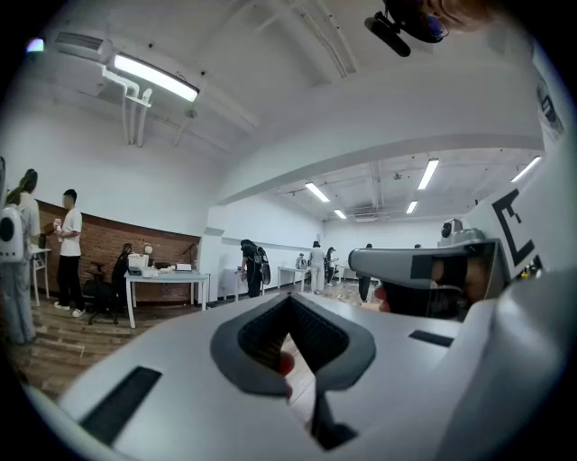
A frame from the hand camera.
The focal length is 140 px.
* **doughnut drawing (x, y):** Doughnut drawing not visible
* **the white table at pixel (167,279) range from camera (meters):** 1.4
